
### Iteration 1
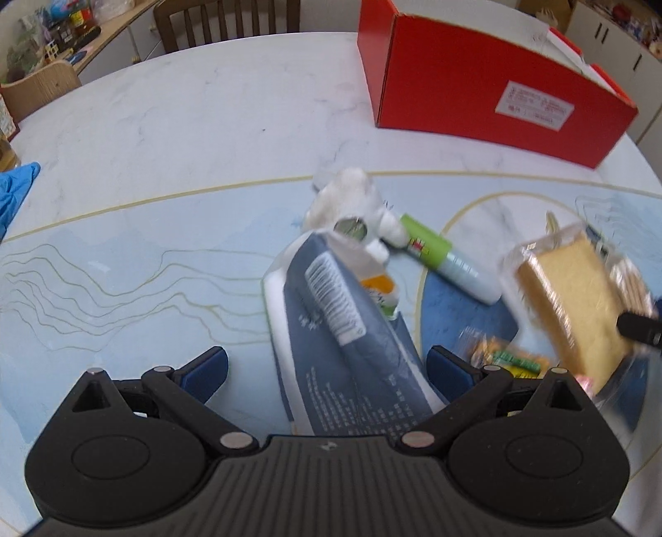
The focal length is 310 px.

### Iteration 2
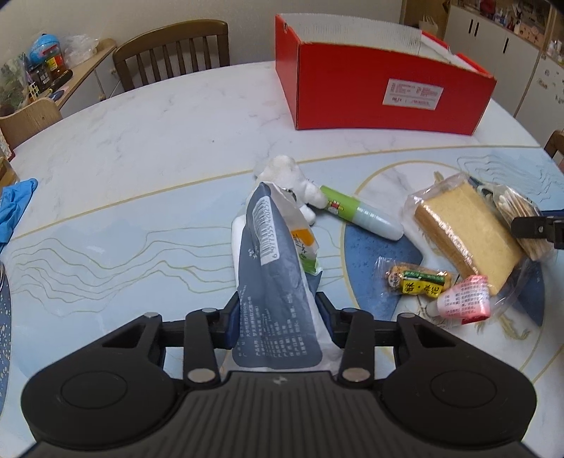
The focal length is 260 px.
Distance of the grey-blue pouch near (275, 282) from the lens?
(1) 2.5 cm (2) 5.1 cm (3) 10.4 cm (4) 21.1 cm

3

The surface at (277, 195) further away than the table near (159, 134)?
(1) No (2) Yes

1

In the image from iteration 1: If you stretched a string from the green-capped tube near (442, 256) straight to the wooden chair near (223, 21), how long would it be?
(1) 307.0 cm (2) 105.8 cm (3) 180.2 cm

2

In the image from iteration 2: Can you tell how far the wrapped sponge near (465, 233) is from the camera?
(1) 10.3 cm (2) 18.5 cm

2

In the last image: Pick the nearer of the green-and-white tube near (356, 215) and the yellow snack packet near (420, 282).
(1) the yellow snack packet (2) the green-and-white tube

1

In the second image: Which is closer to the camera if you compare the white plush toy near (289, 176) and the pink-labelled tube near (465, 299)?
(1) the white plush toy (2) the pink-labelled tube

2

